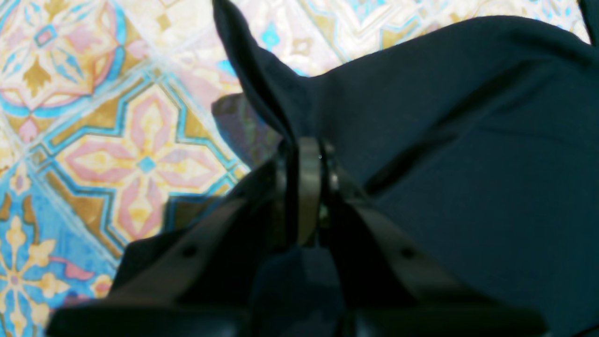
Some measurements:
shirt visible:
yes
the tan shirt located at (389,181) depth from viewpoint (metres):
not in view
